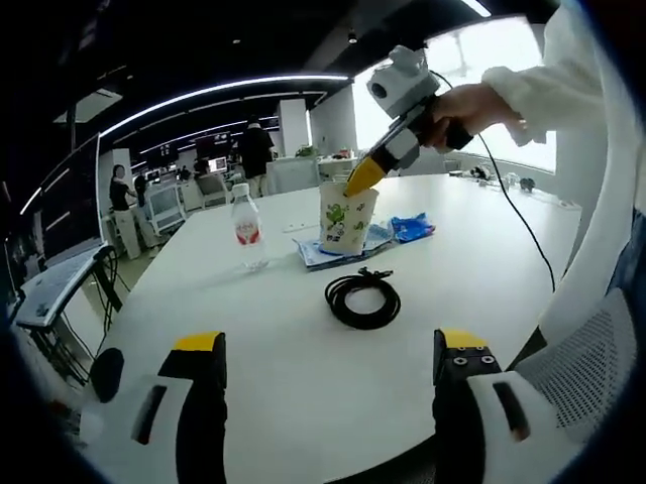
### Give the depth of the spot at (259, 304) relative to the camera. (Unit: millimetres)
Looks like 323 mm.

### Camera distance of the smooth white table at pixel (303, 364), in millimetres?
I'd estimate 217 mm.

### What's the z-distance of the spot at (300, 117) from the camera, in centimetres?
534 cm or so.

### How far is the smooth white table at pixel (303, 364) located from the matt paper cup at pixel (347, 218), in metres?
roughly 0.18 m

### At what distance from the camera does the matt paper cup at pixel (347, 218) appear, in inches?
9 in or so.

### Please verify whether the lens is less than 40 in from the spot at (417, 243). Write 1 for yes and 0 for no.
1

